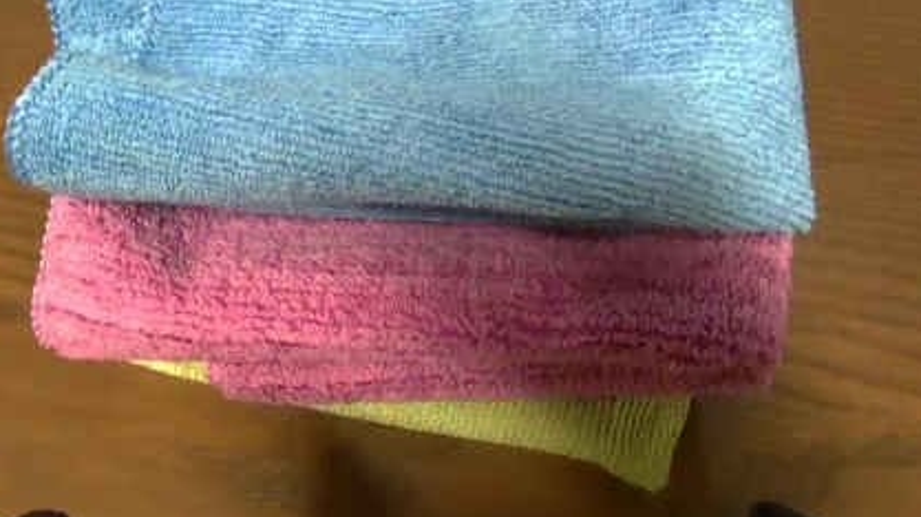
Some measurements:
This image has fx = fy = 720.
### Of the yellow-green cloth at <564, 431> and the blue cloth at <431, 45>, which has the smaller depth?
The blue cloth.

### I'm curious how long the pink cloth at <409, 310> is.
6.0 inches.

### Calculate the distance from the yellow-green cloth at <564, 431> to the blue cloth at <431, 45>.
3.6 inches.

